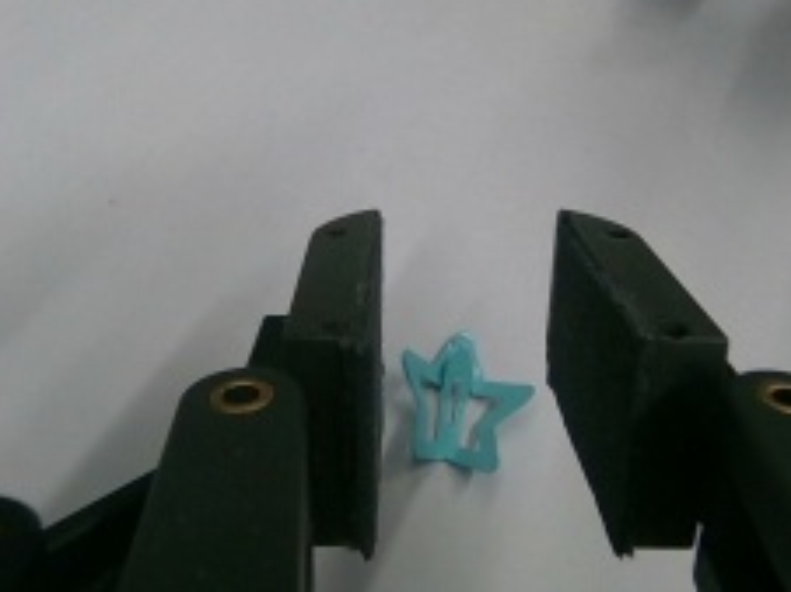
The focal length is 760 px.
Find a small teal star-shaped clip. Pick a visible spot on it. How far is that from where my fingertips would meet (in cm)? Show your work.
Where the fingertips would meet: at (471, 271), depth ≈ 11.2 cm
Small teal star-shaped clip: at (460, 408), depth ≈ 14.0 cm
Forward = object depth − fingertip depth = 14.0 − 11.2 = 2.8 cm
Right of the fingertips ≈ 0.1 cm
Down from the fingertips ≈ 2.7 cm
Distance = √(forward² + right² + down²) = √(2.8² + 0.1² + 2.7²) = 3.9 cm
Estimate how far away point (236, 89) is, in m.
0.182
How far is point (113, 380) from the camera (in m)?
0.131
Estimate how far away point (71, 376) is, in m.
0.130
